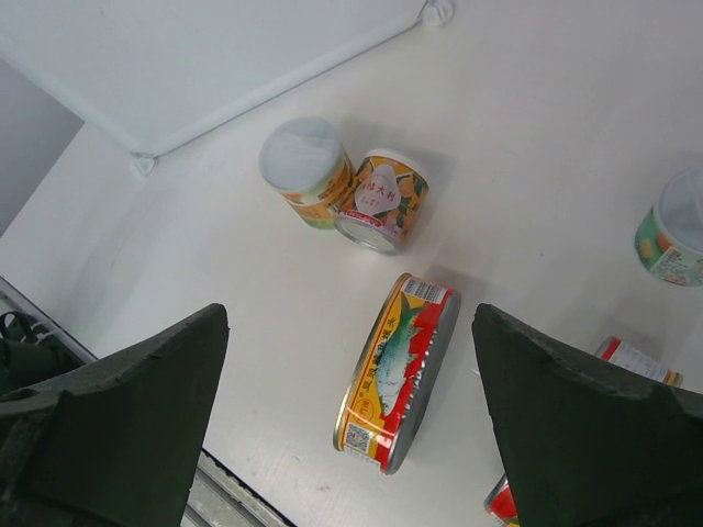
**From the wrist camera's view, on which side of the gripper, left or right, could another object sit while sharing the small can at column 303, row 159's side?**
left

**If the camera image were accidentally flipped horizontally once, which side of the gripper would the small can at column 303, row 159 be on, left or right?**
right

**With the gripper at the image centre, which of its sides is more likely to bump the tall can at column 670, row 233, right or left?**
right

